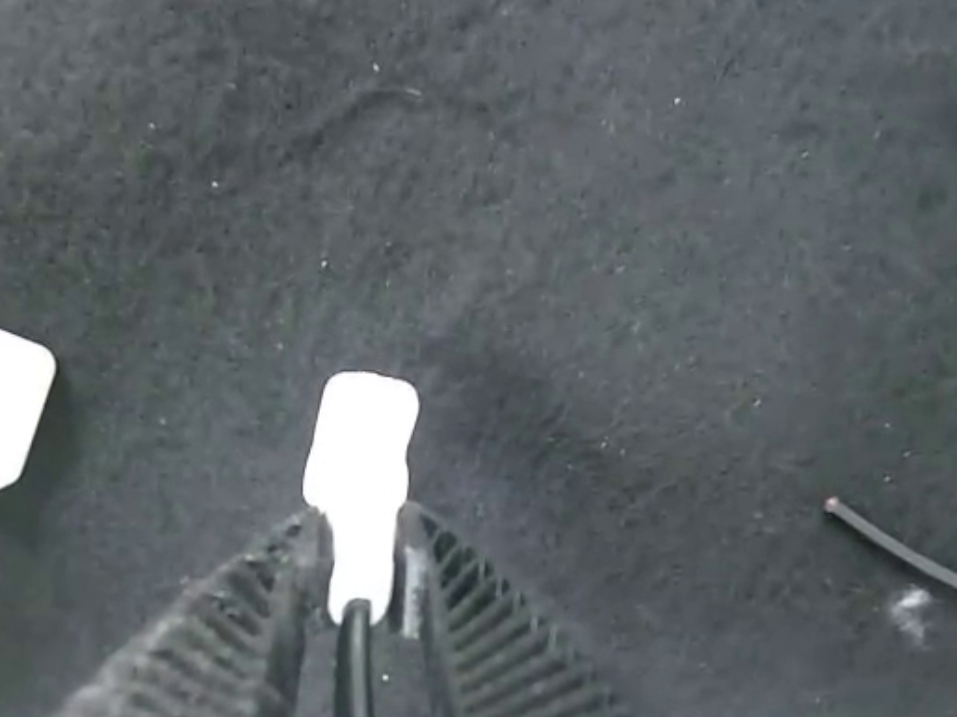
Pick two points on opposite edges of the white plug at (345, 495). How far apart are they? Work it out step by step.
Physical size ≈ 1.6 cm
Opposite edges: (303, 489), (402, 505)
Size in pixels = sqrt((402 - 303)^2 + (505 - 489)^2) = 100 px
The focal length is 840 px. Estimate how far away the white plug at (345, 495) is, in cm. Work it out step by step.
Depth = focal length * physical size / size in pixels = 840 * 1.6 / 100 = 13.4 cm
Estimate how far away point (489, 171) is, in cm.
16.2
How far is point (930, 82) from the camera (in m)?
0.162
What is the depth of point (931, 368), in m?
0.169
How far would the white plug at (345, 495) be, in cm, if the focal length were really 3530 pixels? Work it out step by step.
Depth = focal length * physical size / size in pixels = 3530 * 1.6 / 100 = 56.5 cm
